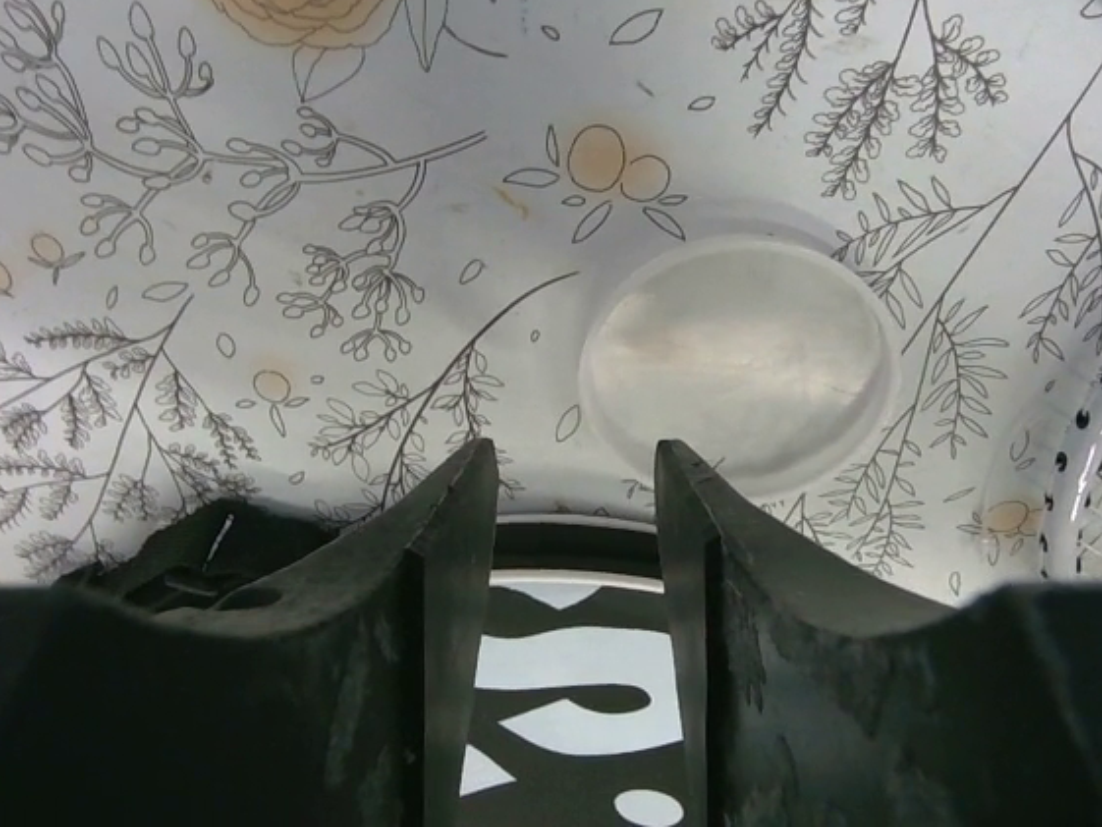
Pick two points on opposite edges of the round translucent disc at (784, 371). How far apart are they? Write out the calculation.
Real span ~ 6.7 cm
Opposite edges: (589, 332), (895, 394)
Span in the image = sqrt((895 - 589)**2 + (394 - 332)**2) = 312 px
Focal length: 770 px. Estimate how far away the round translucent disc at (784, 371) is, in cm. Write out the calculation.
Distance from the camera = focal length * real span / span in the image = 770 * 6.7 / 312 = 16.5 cm
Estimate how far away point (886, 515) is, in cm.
18.6
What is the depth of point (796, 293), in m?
0.156
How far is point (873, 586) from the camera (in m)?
0.079
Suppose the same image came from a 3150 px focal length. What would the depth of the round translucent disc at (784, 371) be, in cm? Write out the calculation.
Distance from the camera = focal length * real span / span in the image = 3150 * 6.7 / 312 = 67.6 cm
